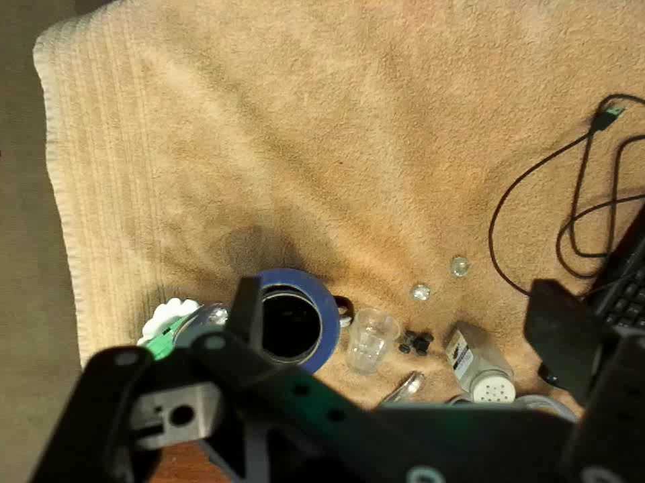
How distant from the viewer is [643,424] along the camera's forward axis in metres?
0.085

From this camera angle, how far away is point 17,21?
1.155 meters

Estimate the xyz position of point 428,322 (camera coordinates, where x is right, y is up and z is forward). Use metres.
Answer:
(0.118, -0.091, 0.561)

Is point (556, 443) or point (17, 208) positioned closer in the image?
point (556, 443)

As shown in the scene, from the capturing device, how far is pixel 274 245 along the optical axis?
0.534m

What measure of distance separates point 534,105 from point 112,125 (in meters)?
0.421

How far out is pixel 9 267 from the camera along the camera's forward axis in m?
1.356

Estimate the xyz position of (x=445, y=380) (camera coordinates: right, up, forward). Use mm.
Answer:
(142, -161, 580)

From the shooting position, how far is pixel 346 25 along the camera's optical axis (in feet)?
1.535

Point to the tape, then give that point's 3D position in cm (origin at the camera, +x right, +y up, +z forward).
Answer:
(330, 311), at (0.7, -6.4, 45.0)

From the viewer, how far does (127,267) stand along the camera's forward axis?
543mm

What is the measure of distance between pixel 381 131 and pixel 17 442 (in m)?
1.657

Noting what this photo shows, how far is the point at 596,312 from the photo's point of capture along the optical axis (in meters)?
0.543

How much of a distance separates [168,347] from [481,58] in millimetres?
434

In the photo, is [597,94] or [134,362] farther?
[597,94]

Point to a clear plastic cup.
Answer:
(371, 340)

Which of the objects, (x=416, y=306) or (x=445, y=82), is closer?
(x=445, y=82)

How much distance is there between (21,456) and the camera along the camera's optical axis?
5.107 feet
